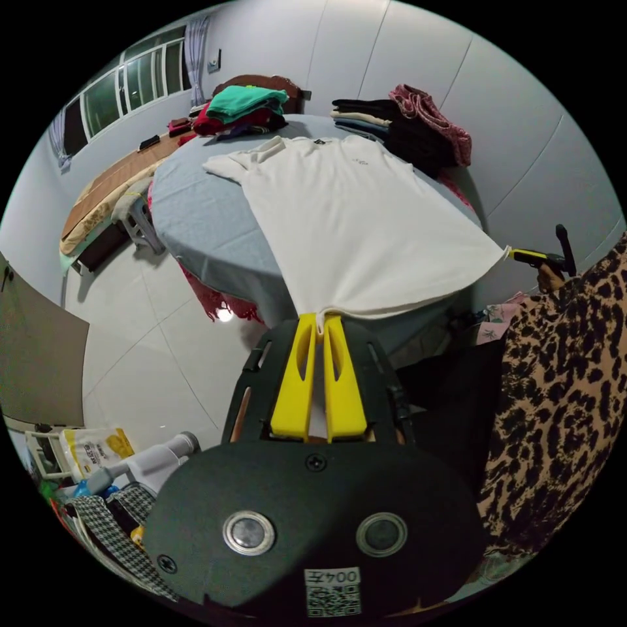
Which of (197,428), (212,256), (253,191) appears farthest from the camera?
(197,428)

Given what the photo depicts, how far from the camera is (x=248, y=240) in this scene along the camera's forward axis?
1.036 ft

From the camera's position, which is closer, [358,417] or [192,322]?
[358,417]

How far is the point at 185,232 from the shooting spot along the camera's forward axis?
0.306 metres

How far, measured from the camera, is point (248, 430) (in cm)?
5.9

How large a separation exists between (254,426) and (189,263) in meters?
0.370

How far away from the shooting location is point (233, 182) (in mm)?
379

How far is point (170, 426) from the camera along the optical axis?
32.46 inches

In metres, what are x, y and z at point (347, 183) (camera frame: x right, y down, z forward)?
(0.088, -0.378, 0.430)

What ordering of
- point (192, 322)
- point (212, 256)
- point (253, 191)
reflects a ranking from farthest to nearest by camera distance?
1. point (192, 322)
2. point (253, 191)
3. point (212, 256)

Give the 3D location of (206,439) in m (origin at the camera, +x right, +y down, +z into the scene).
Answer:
(-0.665, 0.724, 0.848)

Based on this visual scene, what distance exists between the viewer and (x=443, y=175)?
0.623 metres

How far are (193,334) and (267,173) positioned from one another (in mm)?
1048

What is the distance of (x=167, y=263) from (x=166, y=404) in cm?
106.9

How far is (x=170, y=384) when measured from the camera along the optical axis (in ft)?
2.998

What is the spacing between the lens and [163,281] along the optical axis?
3.653ft

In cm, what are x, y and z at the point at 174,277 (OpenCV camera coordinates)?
(-108.4, -31.3, 113.5)

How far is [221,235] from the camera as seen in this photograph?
313mm

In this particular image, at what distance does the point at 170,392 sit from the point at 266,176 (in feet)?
4.167

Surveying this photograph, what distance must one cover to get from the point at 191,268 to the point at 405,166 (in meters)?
0.874

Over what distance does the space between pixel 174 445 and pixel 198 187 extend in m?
1.146

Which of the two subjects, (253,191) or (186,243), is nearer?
(186,243)
